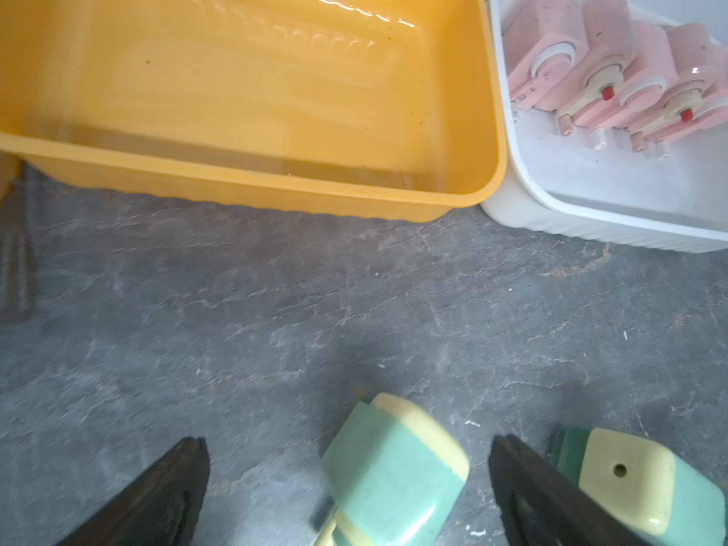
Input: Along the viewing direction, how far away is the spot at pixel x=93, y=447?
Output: 180 millimetres
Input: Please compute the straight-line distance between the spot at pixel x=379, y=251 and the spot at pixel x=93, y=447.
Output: 237 millimetres
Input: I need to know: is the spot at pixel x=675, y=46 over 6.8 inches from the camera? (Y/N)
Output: Y
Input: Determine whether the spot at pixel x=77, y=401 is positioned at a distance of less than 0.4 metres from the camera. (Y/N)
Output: Y
